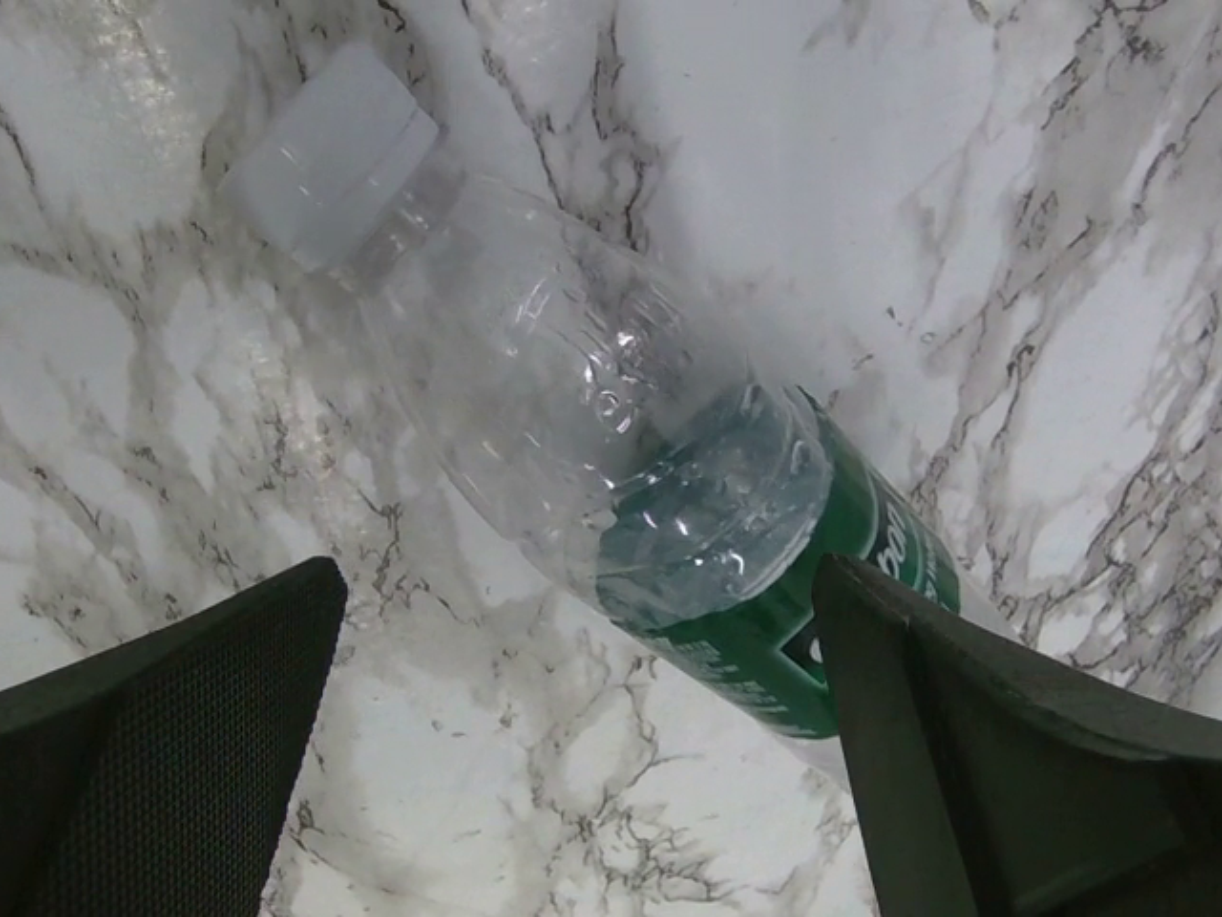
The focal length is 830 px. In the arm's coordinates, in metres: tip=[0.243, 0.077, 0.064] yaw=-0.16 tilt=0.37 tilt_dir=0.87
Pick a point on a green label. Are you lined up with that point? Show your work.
Green label: at (747, 648)
Spot straight below the gripper: (535, 420)
Gap right in the picture ≈ 0.034 m
Gap up in the picture ≈ -0.024 m
Picture right, in the arm's axes = (cos(yaw), sin(yaw)) = (cos(-0.16), sin(-0.16)) = (0.987, -0.159)
Picture up, in the arm's axes = (-sin(yaw), cos(yaw)) = (0.159, 0.987)
Move = gap right × picture right + gap up × picture up = 0.034 × (0.987, -0.159) + (-0.024) × (0.159, 0.987) = (0.030, -0.029) m
Goal = tip + move = (0.243, 0.077) + (0.030, -0.029) = (0.273, 0.048) m
Distance to move = √(0.030² + (-0.029)²) = 0.042 m
Lined up (within 0.02 m)? 0.042 ≥ 0.02, so no
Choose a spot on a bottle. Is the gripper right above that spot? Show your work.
Bottle: at (707, 495)
Spot straight below the gripper: (535, 420)
Gap right in the picture ≈ 0.026 m
Gap up in the picture ≈ 0.007 m, after correcting for the viewing angle (in raw pixels, the point is below the landing spot)
Picture right, in the arm's axes = (cos(yaw), sin(yaw)) = (cos(-0.16), sin(-0.16)) = (0.987, -0.159)
Picture up, in the arm's axes = (-sin(yaw), cos(yaw)) = (0.159, 0.987)
Move = gap right × picture right + gap up × picture up = 0.026 × (0.987, -0.159) + 0.007 × (0.159, 0.987) = (0.027, 0.003) m
Goal = tip + move = (0.243, 0.077) + (0.027, 0.003) = (0.270, 0.080) m
Distance to move = √(0.027² + 0.003²) = 0.027 m
Lined up (within 0.02 m)? 0.027 ≥ 0.02, so no
